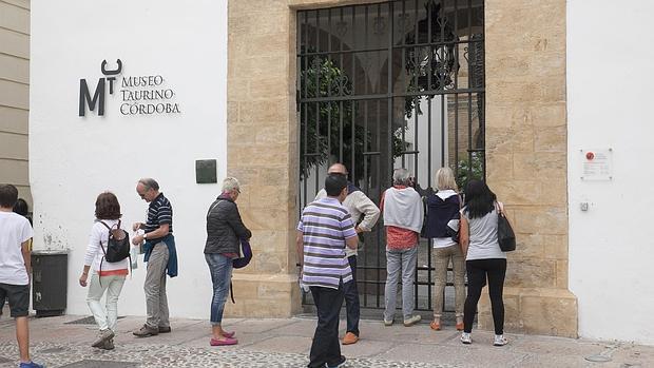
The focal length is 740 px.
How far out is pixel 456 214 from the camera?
7703mm

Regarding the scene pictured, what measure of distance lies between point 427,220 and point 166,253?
285 cm

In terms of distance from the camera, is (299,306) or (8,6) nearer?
(299,306)

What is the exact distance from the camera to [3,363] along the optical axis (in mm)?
7020

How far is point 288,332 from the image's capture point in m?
7.96

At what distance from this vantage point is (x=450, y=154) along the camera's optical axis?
52.5 feet

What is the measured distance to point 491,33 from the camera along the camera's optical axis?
7934 millimetres

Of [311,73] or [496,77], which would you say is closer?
[496,77]

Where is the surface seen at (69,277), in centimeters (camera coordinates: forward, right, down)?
(988, -343, 125)

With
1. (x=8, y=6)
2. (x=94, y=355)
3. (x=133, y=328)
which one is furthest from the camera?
(x=8, y=6)

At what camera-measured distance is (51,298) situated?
31.9ft

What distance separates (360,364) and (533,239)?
2398 millimetres

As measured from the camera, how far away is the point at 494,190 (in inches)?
309

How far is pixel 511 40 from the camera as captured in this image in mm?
7840

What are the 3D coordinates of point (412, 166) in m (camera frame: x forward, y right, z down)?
(9.95, 1.15, -0.24)

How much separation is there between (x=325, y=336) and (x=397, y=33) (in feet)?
15.9

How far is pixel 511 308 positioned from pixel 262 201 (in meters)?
3.17

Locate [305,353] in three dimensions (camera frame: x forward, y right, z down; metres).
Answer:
(6.94, -0.20, 1.59)

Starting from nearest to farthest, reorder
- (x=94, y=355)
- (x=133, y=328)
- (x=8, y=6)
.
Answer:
(x=94, y=355) → (x=133, y=328) → (x=8, y=6)

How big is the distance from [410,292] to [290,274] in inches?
63.3

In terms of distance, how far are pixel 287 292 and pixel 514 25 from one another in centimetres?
392

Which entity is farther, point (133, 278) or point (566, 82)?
point (133, 278)

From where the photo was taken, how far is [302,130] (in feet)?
30.6
